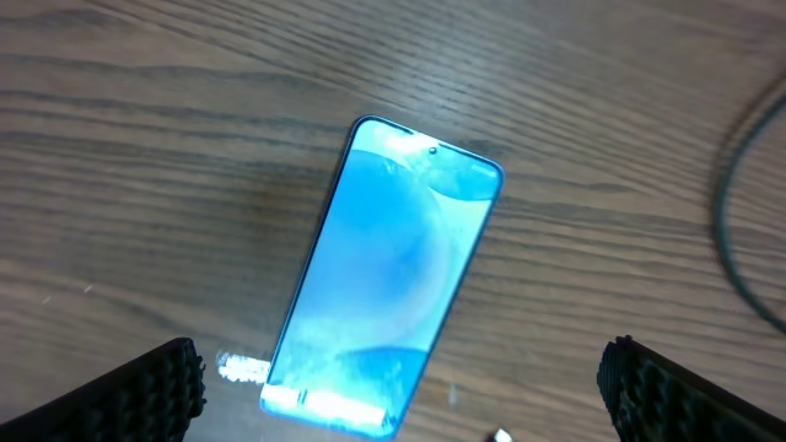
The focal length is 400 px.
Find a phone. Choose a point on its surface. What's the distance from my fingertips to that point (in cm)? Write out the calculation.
Where the fingertips would meet: at (390, 363), depth ≈ 9.5 cm
Phone: at (415, 188), depth ≈ 18.5 cm
Ahead = object depth − fingertip depth = 18.5 − 9.5 = 9.0 cm
Right of the fingertips ≈ 1.1 cm
Down from the fingertips ≈ -4.9 cm
Straight-line distance = √(ahead² + right² + down²) = √(9.0² + 1.1² + (-4.9)²) = 10.3 cm
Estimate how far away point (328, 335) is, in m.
0.196
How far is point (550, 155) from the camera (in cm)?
19.8
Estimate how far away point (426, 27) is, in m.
0.180
